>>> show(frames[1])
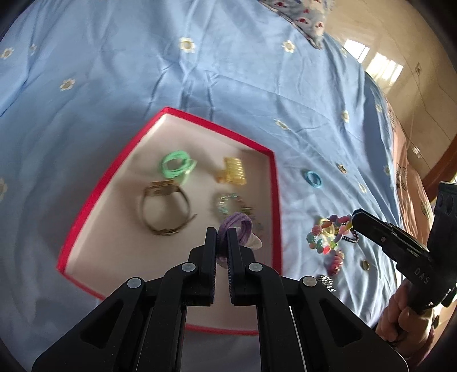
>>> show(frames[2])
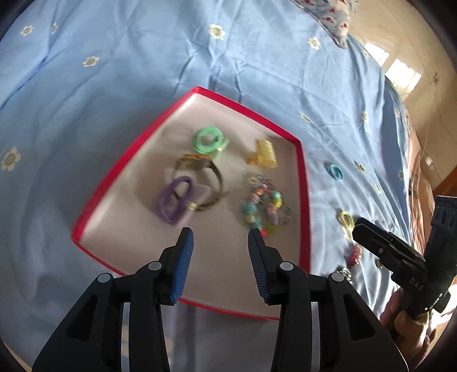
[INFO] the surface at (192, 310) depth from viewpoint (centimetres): 12.3
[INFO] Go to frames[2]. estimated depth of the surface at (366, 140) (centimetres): 47.9
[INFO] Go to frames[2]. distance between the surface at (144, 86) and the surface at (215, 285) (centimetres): 35.4
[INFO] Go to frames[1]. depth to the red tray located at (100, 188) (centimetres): 15.3
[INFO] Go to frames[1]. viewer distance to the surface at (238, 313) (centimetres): 15.0
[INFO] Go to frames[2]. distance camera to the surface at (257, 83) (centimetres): 39.2
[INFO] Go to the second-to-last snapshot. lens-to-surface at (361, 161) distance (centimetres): 53.7
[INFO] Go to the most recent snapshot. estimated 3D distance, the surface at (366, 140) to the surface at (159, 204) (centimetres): 71.7
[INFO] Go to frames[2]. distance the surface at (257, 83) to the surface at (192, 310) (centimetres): 47.6
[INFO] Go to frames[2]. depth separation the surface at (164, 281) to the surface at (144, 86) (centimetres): 21.5
